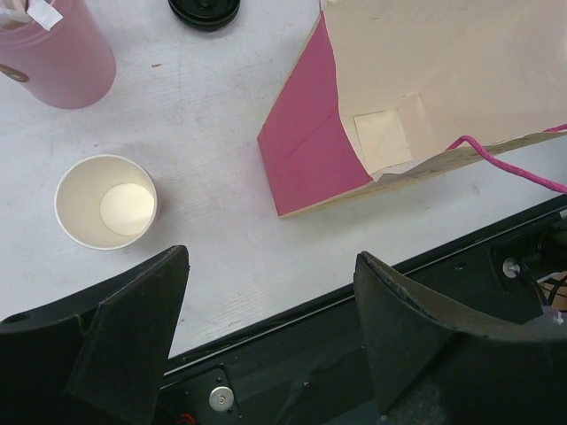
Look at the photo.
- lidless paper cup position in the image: (107, 202)
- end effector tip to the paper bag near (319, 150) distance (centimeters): 12.0
